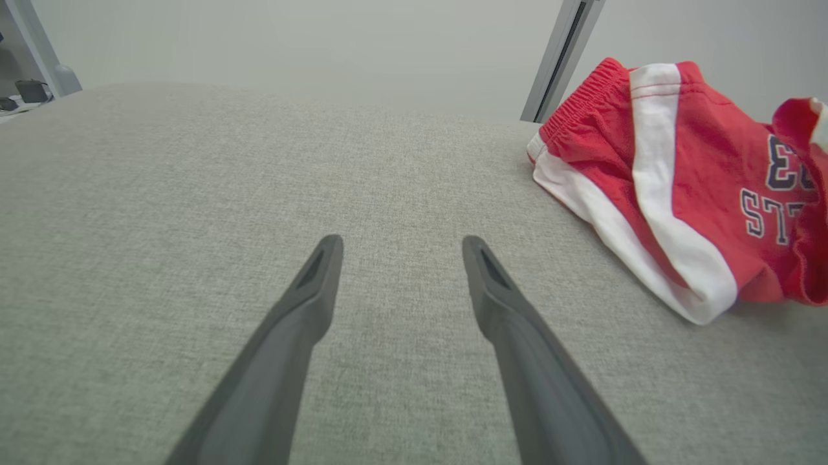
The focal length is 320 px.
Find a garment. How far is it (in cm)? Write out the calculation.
Position in the image: (691, 181)
Endpoints: (677, 64), (677, 312)
Span in pixels = 312 - 64 = 248 px
Actual span ≈ 13.3 cm
Depth = focal length * actual span / span in pixels = 320 * 13.3 / 248 = 17.2 cm
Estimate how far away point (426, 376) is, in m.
0.127
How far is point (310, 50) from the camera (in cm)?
58.8
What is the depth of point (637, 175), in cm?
18.2
